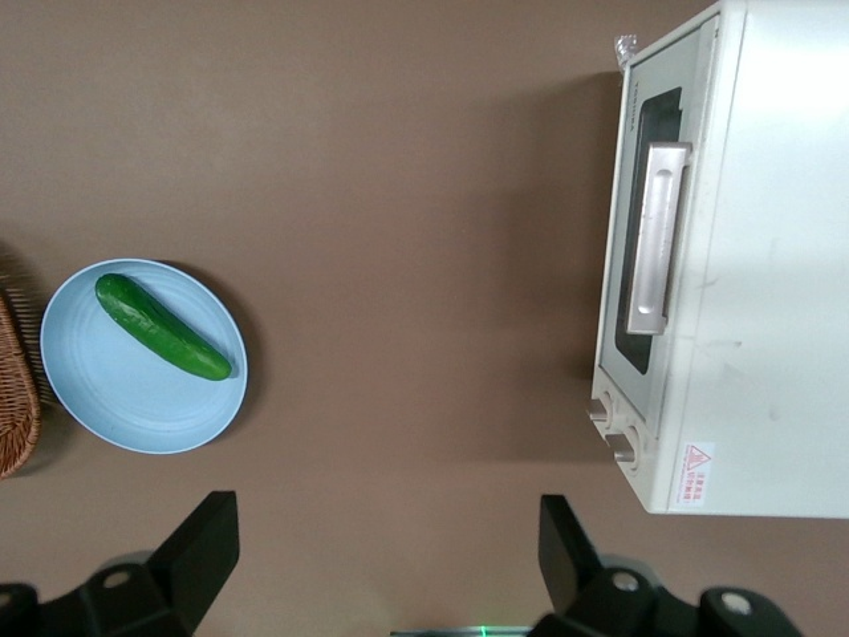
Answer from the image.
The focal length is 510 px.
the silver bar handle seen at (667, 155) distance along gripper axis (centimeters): 20.5
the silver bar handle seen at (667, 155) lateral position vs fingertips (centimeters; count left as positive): -16.7
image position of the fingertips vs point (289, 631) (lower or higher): higher
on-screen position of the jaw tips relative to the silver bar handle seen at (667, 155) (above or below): below
